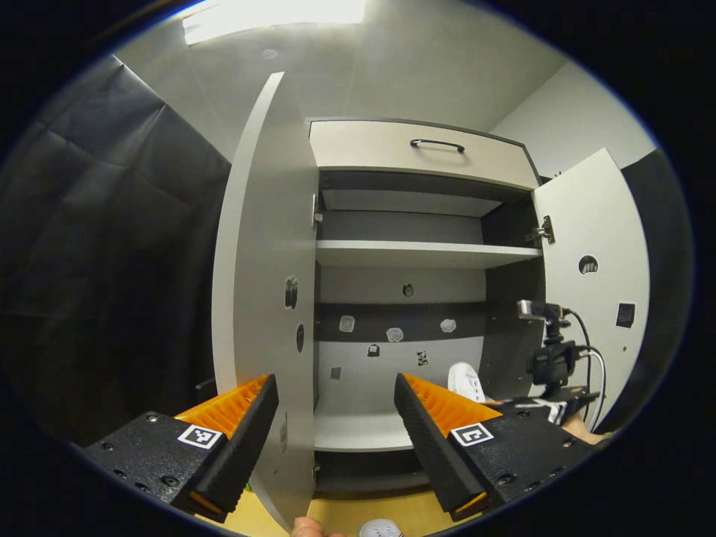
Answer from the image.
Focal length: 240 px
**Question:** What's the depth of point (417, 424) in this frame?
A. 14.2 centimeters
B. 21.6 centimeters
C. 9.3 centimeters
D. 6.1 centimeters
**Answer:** C. 9.3 centimeters

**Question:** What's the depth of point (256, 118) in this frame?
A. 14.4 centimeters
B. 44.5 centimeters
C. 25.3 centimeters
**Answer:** A. 14.4 centimeters

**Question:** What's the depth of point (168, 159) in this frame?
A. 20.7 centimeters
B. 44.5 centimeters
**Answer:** B. 44.5 centimeters

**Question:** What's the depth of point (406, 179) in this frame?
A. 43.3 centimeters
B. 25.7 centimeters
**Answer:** A. 43.3 centimeters

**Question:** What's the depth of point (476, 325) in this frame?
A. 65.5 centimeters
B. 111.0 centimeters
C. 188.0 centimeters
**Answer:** A. 65.5 centimeters

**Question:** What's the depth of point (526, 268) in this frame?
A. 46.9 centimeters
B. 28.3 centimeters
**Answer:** A. 46.9 centimeters

